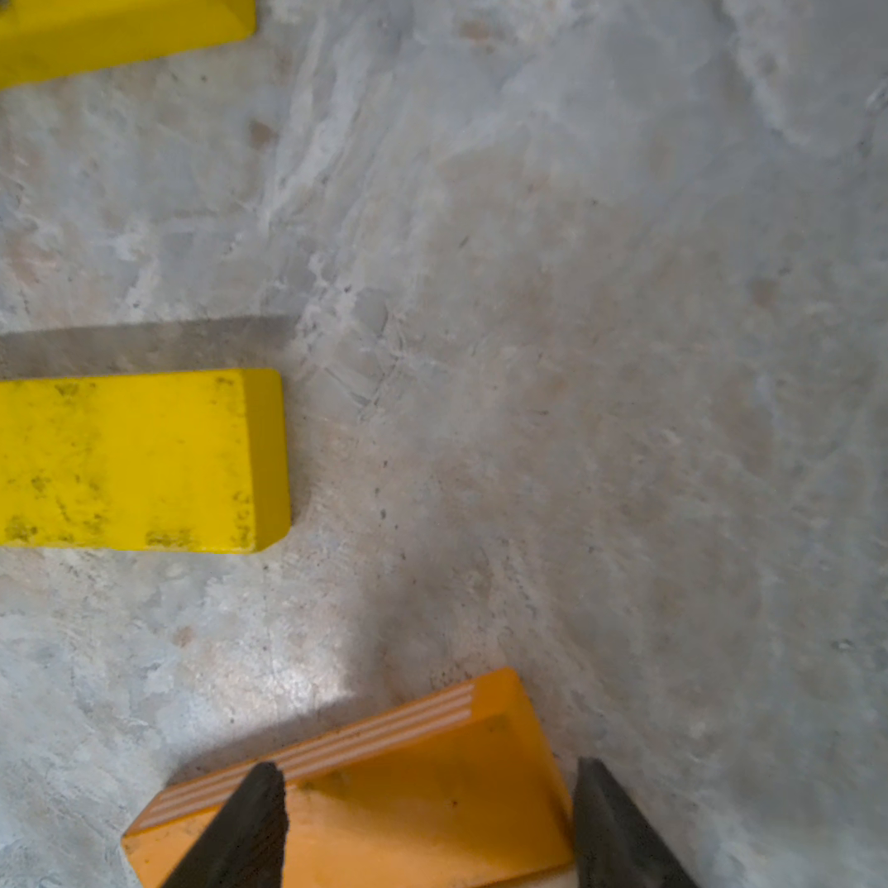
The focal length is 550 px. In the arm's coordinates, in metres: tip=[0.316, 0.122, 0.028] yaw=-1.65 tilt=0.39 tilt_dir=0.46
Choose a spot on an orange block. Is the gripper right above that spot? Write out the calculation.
Orange block: at (404, 799)
Where the gripper would land: (425, 781)
Error right in the picture ≈ -0.004 m
Error up in the picture ≈ -0.004 m
Picture right, in the arm's axes = (cos(yaw), sin(yaw)) = (cos(-1.65), sin(-1.65)) = (-0.079, -0.997)
Picture up, in the arm's axes = (-sin(yaw), cos(yaw)) = (0.997, -0.079)
Move = error right · picture right + error up · picture up = -0.004 · (-0.079, -0.997) + (-0.004) · (0.997, -0.079) = (-0.004, 0.004) m
Goal = tip + move = (0.316, 0.122) + (-0.004, 0.004) = (0.312, 0.126) m
Distance to move = √((-0.004)² + 0.004²) = 0.006 m
Lined up (within 0.02 m)? 0.006 < 0.02, so yes
